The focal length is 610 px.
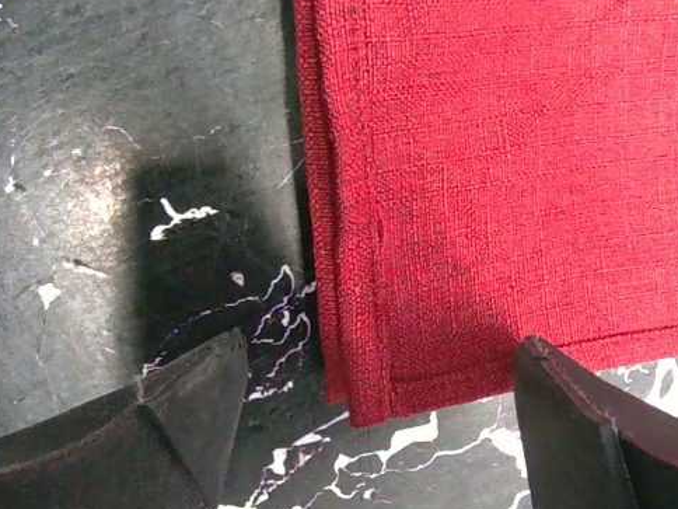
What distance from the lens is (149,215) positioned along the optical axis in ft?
0.483

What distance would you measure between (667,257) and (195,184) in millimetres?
123

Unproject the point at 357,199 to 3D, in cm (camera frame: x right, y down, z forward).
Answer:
(0.5, -1.3, 14.3)

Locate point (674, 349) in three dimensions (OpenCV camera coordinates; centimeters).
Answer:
(9.3, 2.6, 15.7)

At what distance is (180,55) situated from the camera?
0.141m

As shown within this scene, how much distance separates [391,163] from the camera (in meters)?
0.142

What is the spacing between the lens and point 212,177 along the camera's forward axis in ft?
0.482

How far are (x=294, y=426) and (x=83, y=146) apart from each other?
8.5cm

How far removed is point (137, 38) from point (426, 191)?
72mm

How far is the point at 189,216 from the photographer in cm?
14.8

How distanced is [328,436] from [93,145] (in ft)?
0.304

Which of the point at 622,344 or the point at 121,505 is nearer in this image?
the point at 121,505

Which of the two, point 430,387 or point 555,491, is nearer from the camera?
point 555,491

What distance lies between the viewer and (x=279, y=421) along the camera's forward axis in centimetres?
16.2

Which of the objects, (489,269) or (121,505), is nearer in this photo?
(121,505)

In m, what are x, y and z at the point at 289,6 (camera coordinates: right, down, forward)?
(-0.011, -0.056, 0.141)

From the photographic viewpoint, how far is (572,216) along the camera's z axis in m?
0.151

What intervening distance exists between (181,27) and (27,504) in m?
0.106

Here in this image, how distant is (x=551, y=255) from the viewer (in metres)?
0.151

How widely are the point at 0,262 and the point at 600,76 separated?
149 mm

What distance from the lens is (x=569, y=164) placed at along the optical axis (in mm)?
149
